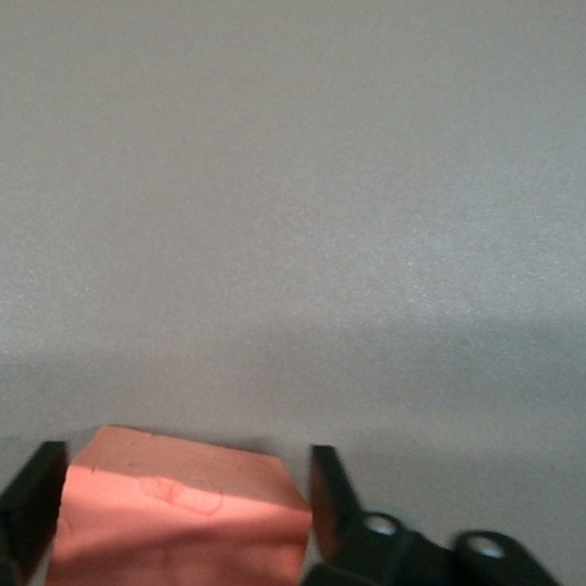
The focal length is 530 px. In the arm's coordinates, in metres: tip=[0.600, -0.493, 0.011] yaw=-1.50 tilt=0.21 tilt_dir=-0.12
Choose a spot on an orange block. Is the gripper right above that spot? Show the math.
Orange block: pixel (170, 520)
Spot straight below the gripper: (188, 484)
Error right in the image ≈ -0.003 m
Error up in the image ≈ 0.003 m
Image right, in the arm's axes = (cos(yaw), sin(yaw)) = (cos(-1.50), sin(-1.50)) = (0.071, -0.997)
Image up, in the arm's axes = (-sin(yaw), cos(yaw)) = (0.997, 0.071)
Move = error right × image right + error up × image up = -0.003 × (0.071, -0.997) + 0.003 × (0.997, 0.071) = (0.003, 0.003) m
Goal = tip + move = (0.600, -0.493) + (0.003, 0.003) = (0.603, -0.490) m
Length of the move = √(0.003² + 0.003²) = 0.004 m
Lined up (within 0.02 m)? 0.004 < 0.02, so yes
